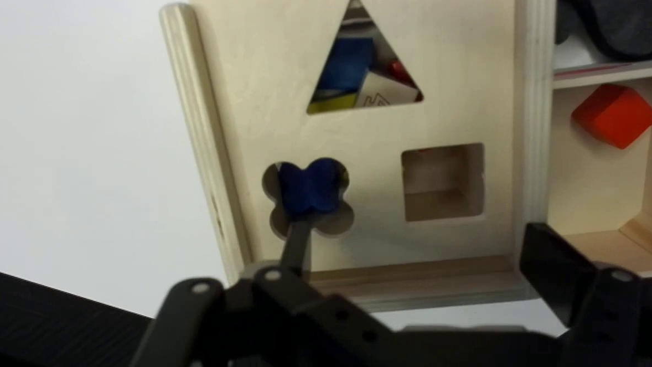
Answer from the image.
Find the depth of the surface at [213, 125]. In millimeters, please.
Approximately 162 mm
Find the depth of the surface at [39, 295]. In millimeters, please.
Approximately 1775 mm
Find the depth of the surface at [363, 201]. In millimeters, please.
Approximately 173 mm
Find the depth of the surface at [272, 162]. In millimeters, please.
Approximately 170 mm
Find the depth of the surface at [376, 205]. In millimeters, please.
Approximately 173 mm
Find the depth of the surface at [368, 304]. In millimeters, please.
Approximately 174 mm
